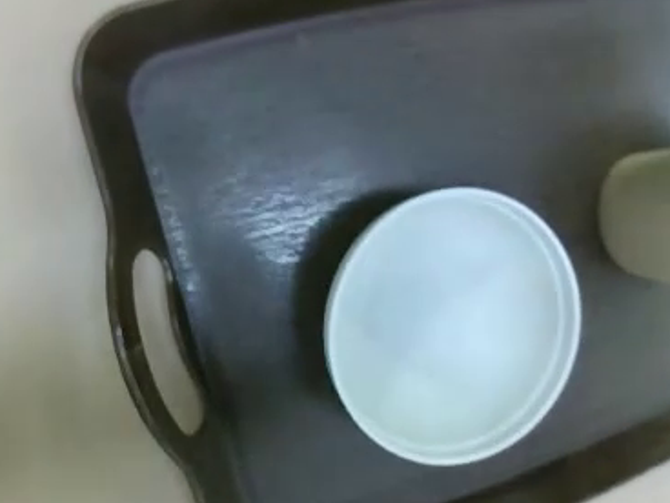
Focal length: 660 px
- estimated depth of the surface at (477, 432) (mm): 317
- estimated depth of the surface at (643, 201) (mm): 310
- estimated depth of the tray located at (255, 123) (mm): 304
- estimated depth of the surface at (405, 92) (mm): 331
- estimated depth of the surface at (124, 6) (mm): 262
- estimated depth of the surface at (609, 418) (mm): 372
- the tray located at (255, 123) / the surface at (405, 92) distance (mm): 80
